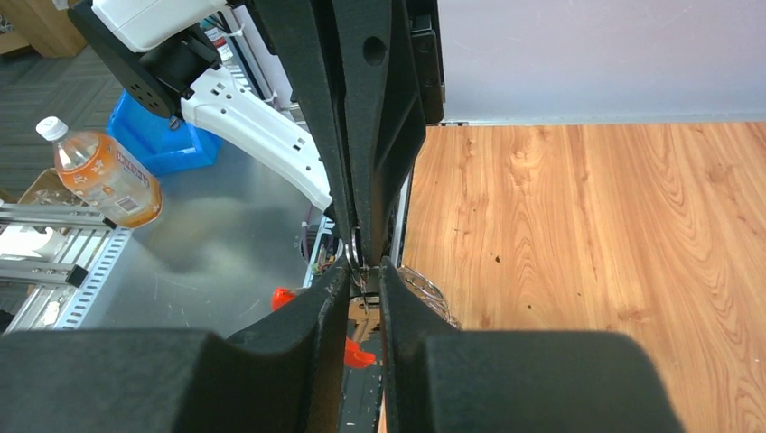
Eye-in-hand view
More than 60 millimeters wide: is that true of the bottle at <102, 173>? Return a boolean.

true

How far does the blue bin lie from the point of view of this shot? Report lengths in mm.

738

What's the depth to the bottle at <102, 173>? Report lengths in mm.

563

